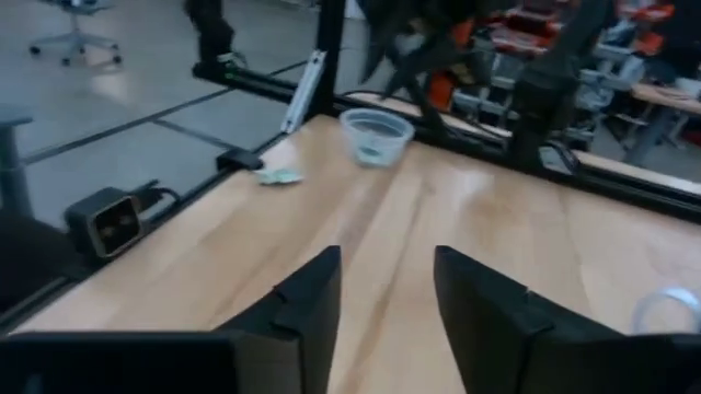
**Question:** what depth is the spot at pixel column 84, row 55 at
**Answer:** I'd say 3.08 m.

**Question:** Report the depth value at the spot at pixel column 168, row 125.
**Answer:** Close to 2.25 m.

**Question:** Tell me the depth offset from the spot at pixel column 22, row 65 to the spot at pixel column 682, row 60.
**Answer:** Something like -0.38 m.

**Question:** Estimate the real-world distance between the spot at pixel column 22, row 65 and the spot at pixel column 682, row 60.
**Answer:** Best guess: 4.71 m.

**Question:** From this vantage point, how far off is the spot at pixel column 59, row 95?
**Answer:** About 2.37 m from the camera.

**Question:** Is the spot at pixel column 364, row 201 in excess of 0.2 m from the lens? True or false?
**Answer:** True

